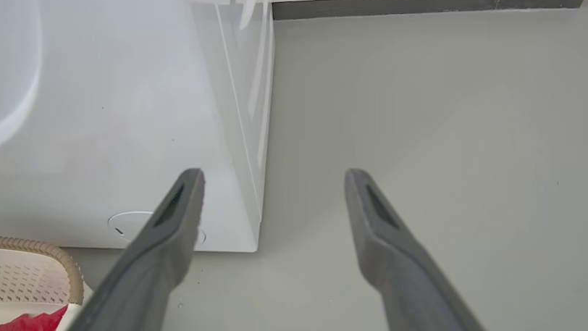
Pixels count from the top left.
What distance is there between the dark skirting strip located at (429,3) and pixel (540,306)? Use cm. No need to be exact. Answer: 64 centimeters
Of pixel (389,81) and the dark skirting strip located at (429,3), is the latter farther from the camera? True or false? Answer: True
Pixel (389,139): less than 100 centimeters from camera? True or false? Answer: True
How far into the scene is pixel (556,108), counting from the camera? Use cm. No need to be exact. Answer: 63 centimeters
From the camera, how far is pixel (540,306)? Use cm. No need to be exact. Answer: 44 centimeters
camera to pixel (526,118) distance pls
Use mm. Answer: 620 millimeters
